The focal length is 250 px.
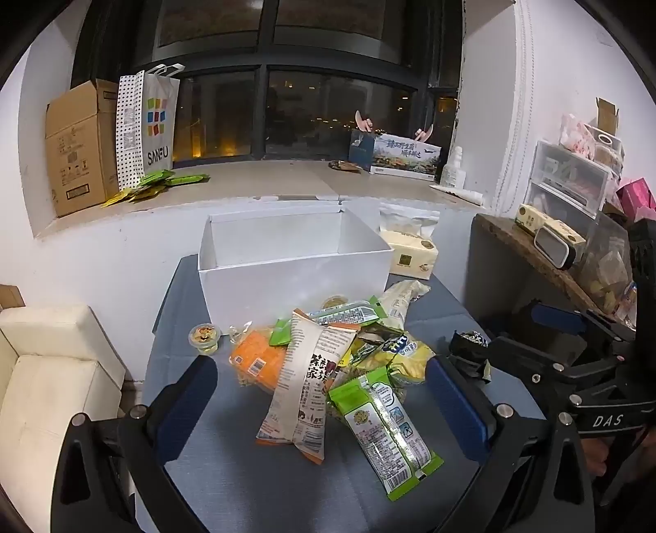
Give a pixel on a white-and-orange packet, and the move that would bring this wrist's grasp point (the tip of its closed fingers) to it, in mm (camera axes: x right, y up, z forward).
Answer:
[306, 381], offset (-17, -62, 107)

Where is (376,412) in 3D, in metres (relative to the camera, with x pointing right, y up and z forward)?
(0.058, -0.138, 0.244)

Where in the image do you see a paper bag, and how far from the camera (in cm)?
(148, 123), 53.7 cm

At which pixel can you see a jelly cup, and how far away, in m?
[204,338], 0.312 m

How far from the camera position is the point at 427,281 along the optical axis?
0.523m

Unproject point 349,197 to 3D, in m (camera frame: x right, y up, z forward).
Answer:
(0.062, 0.203, 0.563)

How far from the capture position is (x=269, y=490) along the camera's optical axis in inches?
7.49

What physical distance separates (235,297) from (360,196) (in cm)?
39.2

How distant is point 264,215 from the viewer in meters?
0.474

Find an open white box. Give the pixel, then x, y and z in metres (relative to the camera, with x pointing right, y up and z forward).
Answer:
(287,263), at (-0.046, 0.027, 0.321)

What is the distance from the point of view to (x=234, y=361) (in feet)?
0.953

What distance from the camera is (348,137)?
96.1cm

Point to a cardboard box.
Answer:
[78,148]

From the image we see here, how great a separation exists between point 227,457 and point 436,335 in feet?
1.187

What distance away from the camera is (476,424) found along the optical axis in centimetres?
6.2

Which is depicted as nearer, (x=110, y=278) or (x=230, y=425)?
(x=230, y=425)

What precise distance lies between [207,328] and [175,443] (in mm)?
290

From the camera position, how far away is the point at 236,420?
253 millimetres

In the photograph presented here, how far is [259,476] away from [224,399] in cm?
10.7

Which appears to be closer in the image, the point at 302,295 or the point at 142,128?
the point at 302,295

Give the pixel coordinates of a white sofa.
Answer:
(49,369)

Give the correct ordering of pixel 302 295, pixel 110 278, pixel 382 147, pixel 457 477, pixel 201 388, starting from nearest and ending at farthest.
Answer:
pixel 201 388
pixel 457 477
pixel 302 295
pixel 110 278
pixel 382 147

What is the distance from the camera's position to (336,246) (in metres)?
0.565
